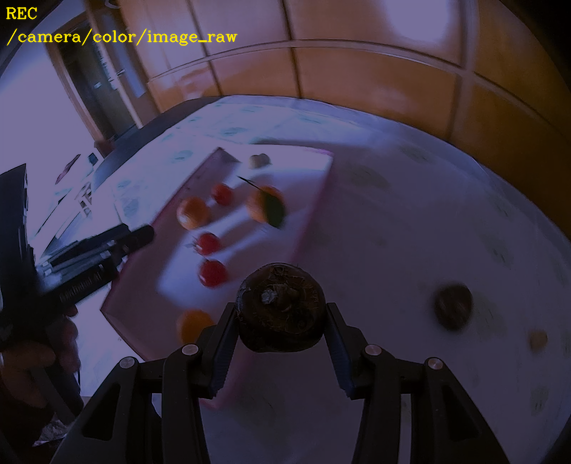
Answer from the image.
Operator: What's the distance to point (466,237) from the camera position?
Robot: I'd estimate 196 mm.
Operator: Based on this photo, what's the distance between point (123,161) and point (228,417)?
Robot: ~696 mm
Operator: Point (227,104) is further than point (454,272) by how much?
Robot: 351 mm more distance.
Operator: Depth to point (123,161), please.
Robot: Estimated at 501 mm.
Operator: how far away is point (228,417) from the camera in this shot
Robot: Somewhere near 145 mm.
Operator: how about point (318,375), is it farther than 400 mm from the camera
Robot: nope
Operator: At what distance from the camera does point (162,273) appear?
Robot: It's 235 mm away.
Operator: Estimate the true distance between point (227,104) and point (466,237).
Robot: About 655 mm.
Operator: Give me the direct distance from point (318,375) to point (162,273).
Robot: About 203 mm apart.
